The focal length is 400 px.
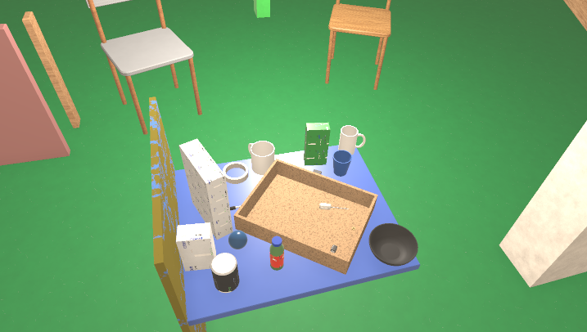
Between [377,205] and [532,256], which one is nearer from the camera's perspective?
[377,205]

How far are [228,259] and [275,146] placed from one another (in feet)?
4.85

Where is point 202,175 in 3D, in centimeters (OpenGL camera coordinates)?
(-25.9, -2.7, -114.9)

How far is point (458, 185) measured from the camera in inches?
93.39

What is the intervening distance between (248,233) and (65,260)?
114.5cm

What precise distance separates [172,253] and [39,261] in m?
1.28

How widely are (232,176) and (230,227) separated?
266mm

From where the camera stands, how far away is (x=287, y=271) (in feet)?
4.08

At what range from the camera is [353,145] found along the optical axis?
1.59 metres

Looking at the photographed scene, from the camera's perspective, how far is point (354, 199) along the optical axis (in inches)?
56.43

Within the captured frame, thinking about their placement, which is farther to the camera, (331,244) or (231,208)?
(231,208)

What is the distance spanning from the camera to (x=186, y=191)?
4.812 feet

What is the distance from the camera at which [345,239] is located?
133.1 centimetres

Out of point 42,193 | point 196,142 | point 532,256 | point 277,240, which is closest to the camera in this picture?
point 277,240

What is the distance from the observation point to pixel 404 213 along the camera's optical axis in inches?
86.77

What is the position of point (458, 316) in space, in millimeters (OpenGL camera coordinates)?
(757, -692, -1785)

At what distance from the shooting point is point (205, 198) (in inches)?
47.82
